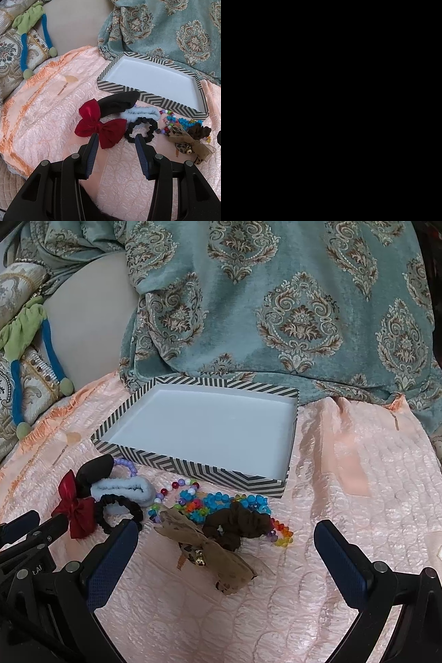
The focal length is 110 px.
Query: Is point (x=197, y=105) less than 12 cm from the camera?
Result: Nope.
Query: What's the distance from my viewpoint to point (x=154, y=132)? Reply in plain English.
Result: 21.2 cm or so.
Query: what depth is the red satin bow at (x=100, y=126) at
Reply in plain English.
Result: 19.9 cm from the camera.
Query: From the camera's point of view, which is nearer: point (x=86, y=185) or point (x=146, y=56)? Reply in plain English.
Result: Should be point (x=86, y=185).
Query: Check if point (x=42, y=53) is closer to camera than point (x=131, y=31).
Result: Nope.
